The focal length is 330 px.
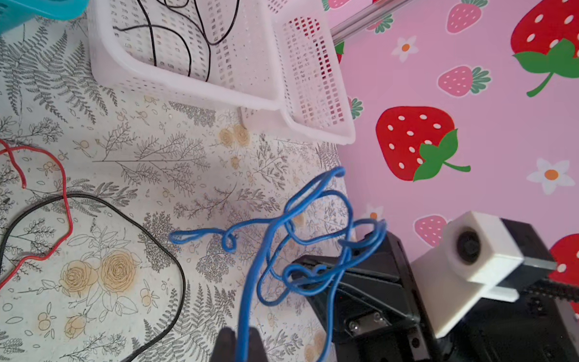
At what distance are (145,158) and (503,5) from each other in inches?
31.08

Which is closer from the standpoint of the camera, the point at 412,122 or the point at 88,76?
the point at 88,76

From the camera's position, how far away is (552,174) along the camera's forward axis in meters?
0.687

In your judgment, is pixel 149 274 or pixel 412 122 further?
pixel 412 122

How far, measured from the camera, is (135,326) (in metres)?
0.319

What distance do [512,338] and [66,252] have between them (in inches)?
14.47

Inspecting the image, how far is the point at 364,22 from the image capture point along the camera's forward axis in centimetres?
89.2

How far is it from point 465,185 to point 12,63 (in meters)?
0.804

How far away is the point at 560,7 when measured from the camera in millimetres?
697

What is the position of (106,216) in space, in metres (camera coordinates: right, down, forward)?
(-0.191, 0.035, 0.315)

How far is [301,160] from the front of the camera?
26.96 inches

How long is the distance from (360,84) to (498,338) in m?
0.720

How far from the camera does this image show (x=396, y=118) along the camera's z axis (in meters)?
0.848

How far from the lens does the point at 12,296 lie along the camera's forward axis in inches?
9.32

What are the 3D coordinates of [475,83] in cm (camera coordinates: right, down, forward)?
(38.9, -19.9, 76.2)

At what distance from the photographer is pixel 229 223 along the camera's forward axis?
1.526 feet

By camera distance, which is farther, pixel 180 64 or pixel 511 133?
pixel 511 133
